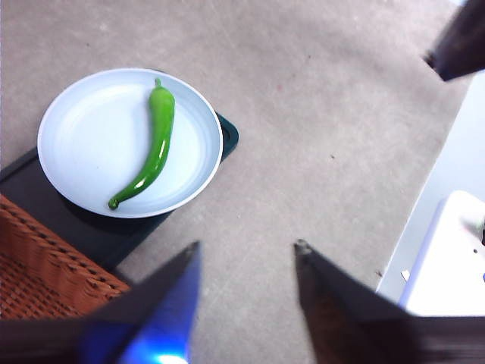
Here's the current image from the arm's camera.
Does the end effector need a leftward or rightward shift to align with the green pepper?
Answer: left
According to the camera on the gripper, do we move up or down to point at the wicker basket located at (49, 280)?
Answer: down
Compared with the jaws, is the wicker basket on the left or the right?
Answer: left
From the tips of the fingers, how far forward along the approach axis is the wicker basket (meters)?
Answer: 0.152
